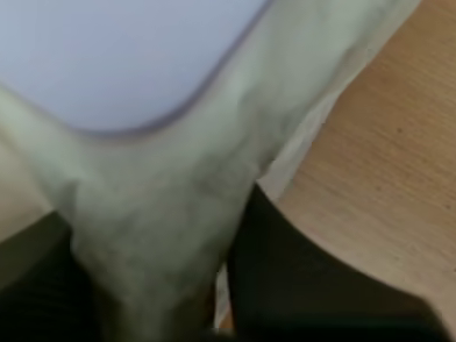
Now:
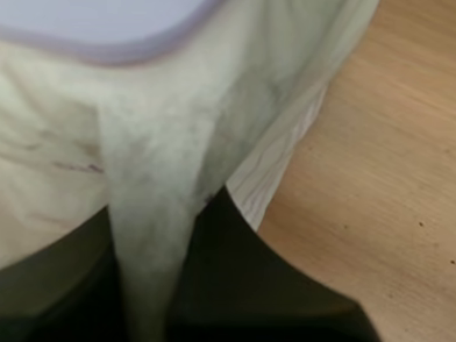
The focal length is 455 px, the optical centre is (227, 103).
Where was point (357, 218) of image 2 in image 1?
[413, 121]
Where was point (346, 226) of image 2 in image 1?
[399, 129]
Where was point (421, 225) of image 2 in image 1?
out of view
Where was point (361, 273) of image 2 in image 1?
[414, 181]
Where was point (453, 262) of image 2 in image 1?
out of view
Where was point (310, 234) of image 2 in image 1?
[357, 136]
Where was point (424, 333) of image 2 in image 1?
out of view
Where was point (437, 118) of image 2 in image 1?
out of view
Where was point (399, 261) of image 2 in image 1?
out of view
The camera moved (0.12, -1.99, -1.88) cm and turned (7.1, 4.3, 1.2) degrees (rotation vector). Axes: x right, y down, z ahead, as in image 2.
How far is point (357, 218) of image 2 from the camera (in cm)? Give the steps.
Match in image 1: (413, 121)
Lens distortion: small
Corrected for the turn = (413, 121) rotated by (-7.1, -4.3, -1.2) degrees = (377, 173)
Parallax in y = 173 - 218 = -45 px
Pixels from centre = 173 - 103 = 70 px
Depth = (focal length × move down - pixels from centre × move ahead) / parallax = (455 × (-1.99) - 70 × (-1.88)) / (-45) = (-905.45 - (-131.6)) / (-45) = -773.85 / (-45) = 17.2 cm
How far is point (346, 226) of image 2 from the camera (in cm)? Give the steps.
Match in image 1: (399, 129)
Lens distortion: small
Corrected for the turn = (399, 129) rotated by (-7.1, -4.3, -1.2) degrees = (364, 182)
Parallax in y = 182 - 226 = -44 px
Pixels from centre = 182 - 103 = 79 px
Depth = (focal length × move down - pixels from centre × move ahead) / parallax = (455 × (-1.99) - 79 × (-1.88)) / (-44) = (-905.45 - (-148.52)) / (-44) = -756.93 / (-44) = 17.2 cm
